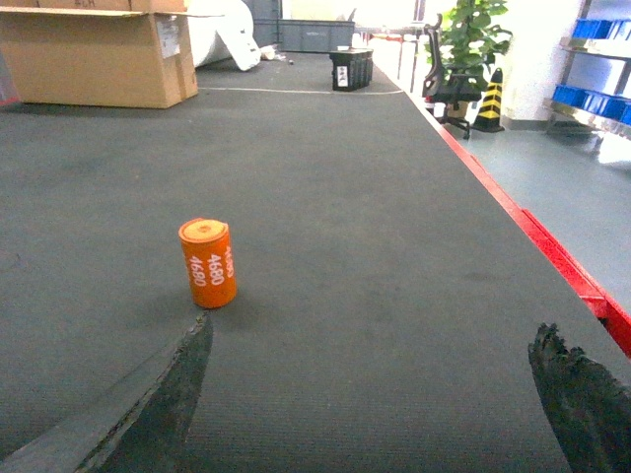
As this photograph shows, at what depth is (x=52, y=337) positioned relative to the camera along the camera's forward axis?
35.5 centimetres

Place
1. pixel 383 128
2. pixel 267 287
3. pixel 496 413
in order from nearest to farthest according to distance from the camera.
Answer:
pixel 496 413 → pixel 267 287 → pixel 383 128

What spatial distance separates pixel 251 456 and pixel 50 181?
0.63 metres

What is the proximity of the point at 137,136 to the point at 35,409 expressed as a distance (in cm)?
74.9

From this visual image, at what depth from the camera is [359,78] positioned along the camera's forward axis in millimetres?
1516

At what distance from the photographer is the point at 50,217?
1.817 feet

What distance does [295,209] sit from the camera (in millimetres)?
597

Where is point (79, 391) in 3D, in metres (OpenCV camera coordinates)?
(-0.192, 0.115, 0.309)

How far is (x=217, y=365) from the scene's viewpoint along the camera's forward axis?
33.2 cm

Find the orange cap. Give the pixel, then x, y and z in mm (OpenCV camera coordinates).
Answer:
(208, 264), at (-105, 18, 364)

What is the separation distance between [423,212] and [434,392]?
1.096 ft

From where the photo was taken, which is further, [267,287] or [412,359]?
[267,287]

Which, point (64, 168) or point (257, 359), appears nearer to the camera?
point (257, 359)

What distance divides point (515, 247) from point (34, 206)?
0.69 metres

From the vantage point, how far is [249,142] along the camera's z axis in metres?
0.90

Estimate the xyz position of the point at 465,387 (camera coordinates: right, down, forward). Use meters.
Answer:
(0.116, 0.117, 0.323)

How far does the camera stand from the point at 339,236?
0.52 m

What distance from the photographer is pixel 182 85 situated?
1.24 metres
